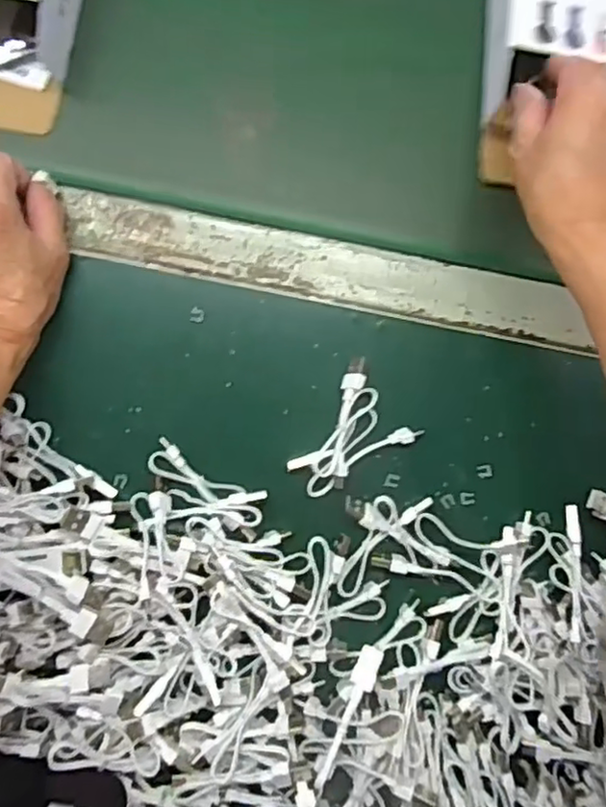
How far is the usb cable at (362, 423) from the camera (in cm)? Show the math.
Edge pixels: (287, 472), (377, 392)
Real size ~ 7.5 cm
Size in pixels = sqrt((377 - 287)**2 + (472 - 392)**2) = 120 px
Focal length ~ 630 px
Depth = focal length * real size / size in pixels = 630 * 7.5 / 120 = 39.4 cm
